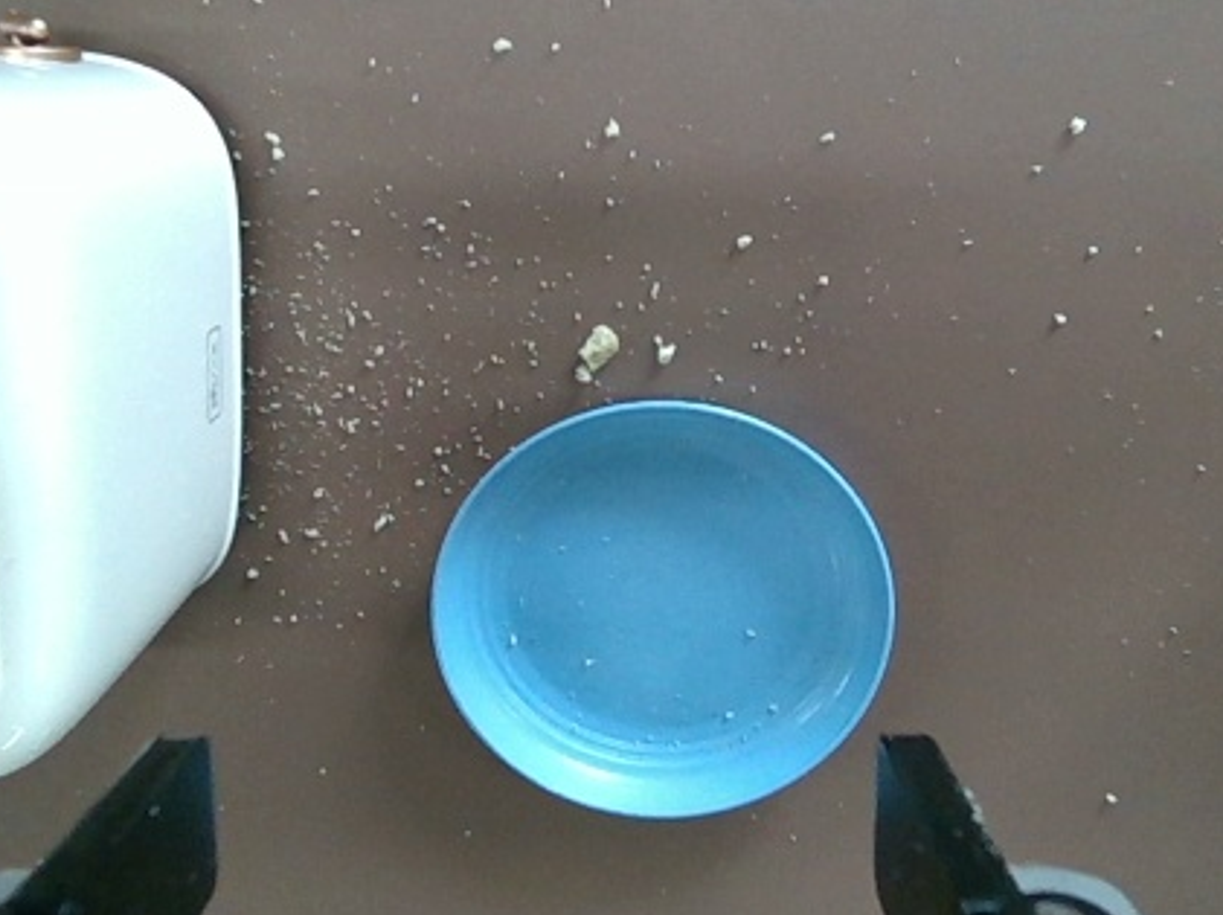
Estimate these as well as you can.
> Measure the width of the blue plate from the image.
197 millimeters.
